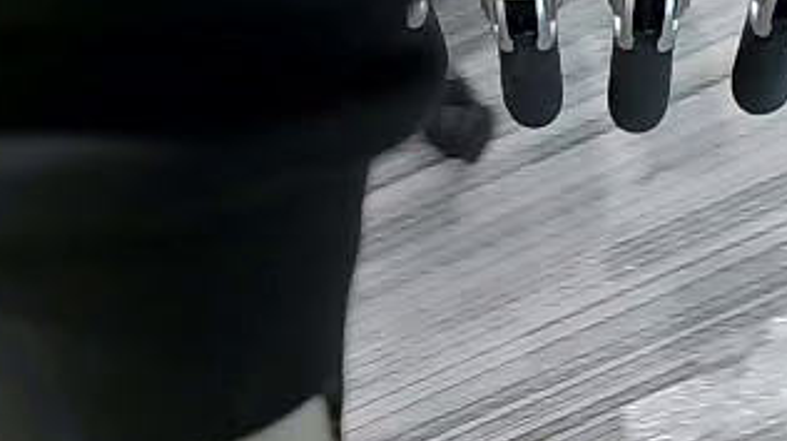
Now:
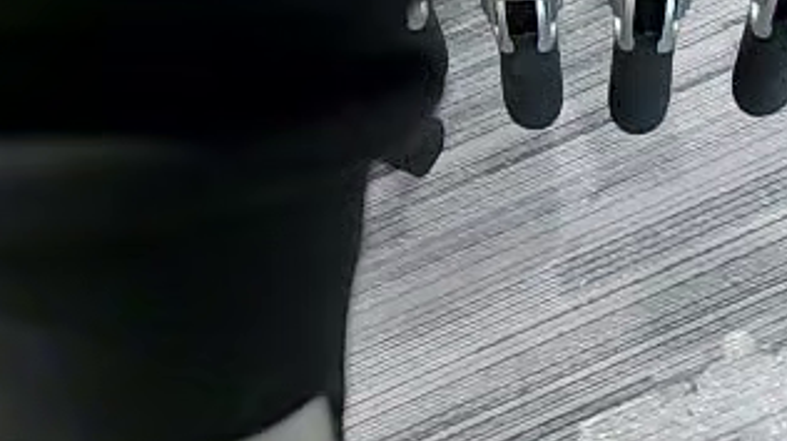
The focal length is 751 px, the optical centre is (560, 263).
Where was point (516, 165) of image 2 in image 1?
[568, 152]
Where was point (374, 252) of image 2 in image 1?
[426, 238]
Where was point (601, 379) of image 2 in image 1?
[647, 363]
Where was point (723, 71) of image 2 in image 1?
hidden
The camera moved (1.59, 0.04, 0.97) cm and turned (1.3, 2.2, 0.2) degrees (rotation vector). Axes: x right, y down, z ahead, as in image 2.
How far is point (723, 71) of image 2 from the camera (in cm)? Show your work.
In image 1: hidden, so can't triangulate
Depth ~ 67.2 cm
